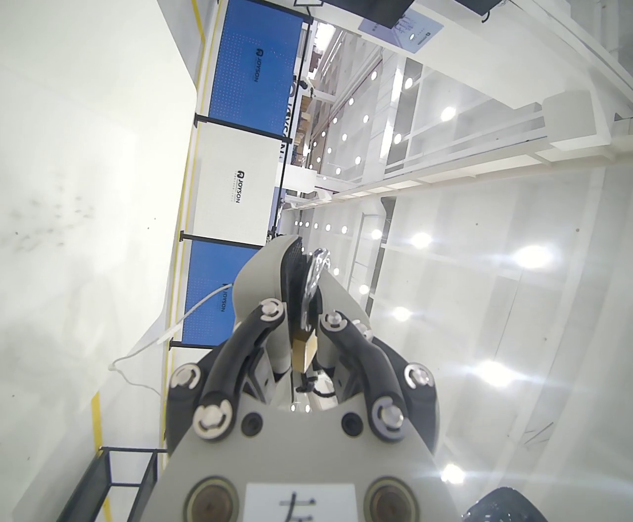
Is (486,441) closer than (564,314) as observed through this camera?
No

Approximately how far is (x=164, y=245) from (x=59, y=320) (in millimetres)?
349

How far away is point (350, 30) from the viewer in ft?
8.930

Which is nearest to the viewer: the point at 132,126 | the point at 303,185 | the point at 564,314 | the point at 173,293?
the point at 132,126

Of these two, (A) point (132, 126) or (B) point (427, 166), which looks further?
(B) point (427, 166)

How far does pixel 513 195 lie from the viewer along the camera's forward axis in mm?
5206

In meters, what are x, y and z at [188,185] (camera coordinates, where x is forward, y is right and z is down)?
(2.799, -1.426, -0.904)

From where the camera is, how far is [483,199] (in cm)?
579.1

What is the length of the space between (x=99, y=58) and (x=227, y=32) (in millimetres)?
3344

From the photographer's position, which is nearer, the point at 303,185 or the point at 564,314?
the point at 564,314

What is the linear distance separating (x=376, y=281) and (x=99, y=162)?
360.84 inches

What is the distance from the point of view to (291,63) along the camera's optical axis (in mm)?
2695

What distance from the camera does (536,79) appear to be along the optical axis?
2565 millimetres

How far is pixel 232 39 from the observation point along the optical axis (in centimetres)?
251.5

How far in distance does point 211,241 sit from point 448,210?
21.246 ft

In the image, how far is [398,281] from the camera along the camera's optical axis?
8.046 metres

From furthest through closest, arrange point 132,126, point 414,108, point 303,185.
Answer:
point 303,185 → point 414,108 → point 132,126

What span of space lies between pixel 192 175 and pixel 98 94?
9.631ft

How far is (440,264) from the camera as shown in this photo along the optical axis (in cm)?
676.2

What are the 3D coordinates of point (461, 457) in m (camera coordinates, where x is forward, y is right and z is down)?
(5.854, 4.091, 5.221)

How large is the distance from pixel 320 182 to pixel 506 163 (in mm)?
6233

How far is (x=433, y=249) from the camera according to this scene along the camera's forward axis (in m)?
6.995

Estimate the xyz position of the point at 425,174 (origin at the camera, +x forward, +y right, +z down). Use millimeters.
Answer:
(6347, 3216, -2359)
